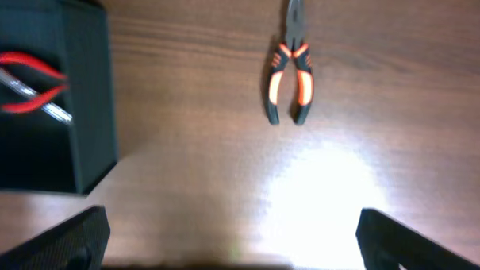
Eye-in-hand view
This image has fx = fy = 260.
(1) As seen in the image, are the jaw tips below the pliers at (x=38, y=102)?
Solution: yes
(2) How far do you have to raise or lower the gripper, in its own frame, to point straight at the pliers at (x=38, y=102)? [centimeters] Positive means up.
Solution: -2.4
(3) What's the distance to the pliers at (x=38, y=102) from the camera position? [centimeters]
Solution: 29.0
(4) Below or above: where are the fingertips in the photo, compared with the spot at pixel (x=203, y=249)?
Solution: above
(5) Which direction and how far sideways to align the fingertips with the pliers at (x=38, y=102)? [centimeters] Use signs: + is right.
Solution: -22.2
